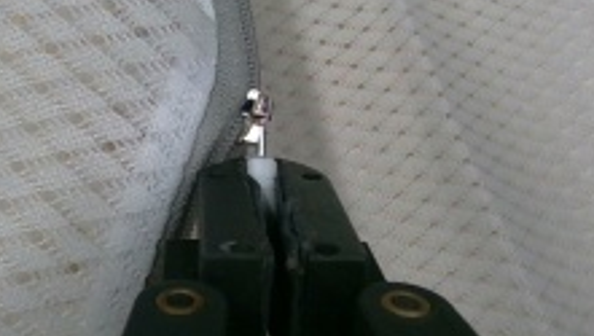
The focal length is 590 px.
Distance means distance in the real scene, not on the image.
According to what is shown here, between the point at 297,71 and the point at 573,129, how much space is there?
8.1 cm

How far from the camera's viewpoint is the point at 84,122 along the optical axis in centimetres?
15.1

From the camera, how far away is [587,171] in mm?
179

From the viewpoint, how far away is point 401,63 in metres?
0.184

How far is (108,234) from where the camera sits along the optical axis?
5.54 inches

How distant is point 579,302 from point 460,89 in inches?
2.59

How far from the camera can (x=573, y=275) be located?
16.9 centimetres

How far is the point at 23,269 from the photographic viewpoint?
5.68 inches

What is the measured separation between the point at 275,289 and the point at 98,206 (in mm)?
75

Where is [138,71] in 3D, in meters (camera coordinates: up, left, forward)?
(0.026, 0.043, 0.152)

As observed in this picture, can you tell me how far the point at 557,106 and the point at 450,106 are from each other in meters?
0.031

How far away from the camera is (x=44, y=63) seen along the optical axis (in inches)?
6.13

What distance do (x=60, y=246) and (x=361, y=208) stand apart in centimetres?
8.2

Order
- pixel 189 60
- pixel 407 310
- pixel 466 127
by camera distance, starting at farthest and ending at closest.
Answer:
1. pixel 466 127
2. pixel 189 60
3. pixel 407 310

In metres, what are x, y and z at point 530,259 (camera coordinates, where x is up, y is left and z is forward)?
(-0.025, -0.062, 0.169)

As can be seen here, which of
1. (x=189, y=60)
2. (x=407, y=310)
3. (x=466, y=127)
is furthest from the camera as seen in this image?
(x=466, y=127)

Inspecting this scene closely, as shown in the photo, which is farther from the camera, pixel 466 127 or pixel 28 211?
pixel 466 127

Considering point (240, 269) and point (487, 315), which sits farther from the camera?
point (487, 315)

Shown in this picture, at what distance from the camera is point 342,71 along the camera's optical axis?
18.1 centimetres

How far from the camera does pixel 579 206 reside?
0.176 m

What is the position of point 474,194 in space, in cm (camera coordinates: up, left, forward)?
(-0.7, -4.8, 17.3)

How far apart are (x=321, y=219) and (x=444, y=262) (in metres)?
0.092

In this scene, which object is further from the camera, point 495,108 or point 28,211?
point 495,108
